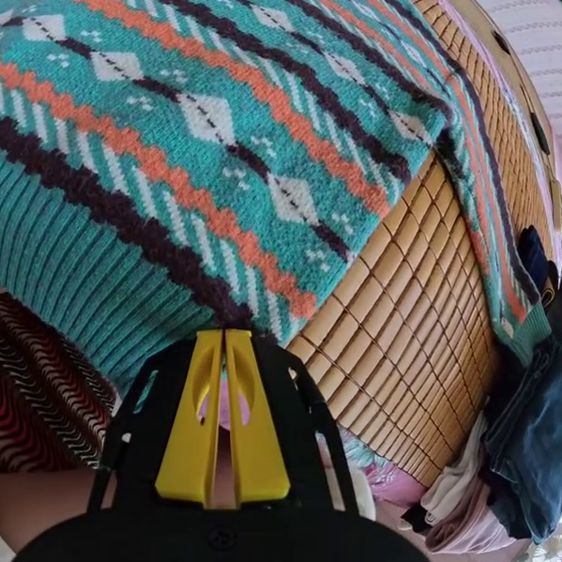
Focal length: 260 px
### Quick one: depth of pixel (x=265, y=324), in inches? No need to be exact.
7 in

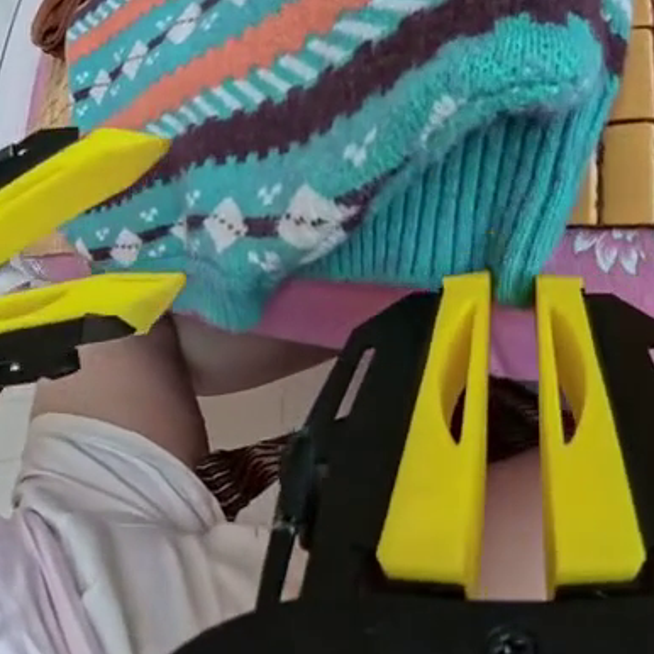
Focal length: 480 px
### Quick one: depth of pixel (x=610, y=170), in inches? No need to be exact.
6 in

